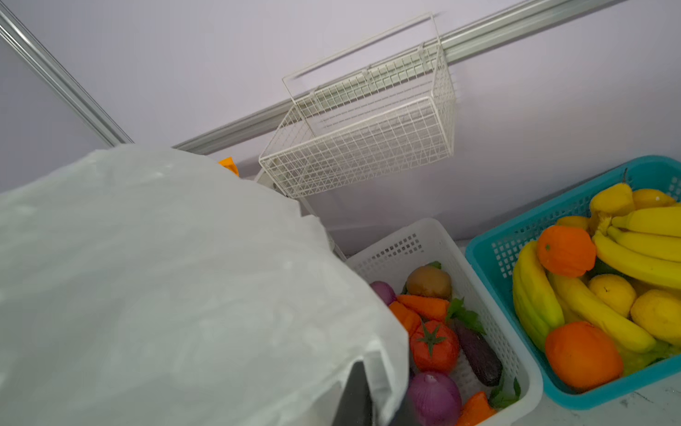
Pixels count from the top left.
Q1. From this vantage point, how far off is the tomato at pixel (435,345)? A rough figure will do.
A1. 47 centimeters

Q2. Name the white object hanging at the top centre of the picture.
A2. A wire basket

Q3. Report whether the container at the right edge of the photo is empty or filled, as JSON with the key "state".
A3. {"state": "filled"}

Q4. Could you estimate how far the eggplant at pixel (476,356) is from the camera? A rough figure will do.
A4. 44 centimeters

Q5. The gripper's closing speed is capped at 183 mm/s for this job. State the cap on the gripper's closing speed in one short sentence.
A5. The gripper's closing speed is capped at 183 mm/s.

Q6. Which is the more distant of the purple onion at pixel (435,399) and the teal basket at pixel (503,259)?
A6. the teal basket

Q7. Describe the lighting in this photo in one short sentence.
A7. The lighting is rather dim and soft, leaving the wall a muted greyish purple.

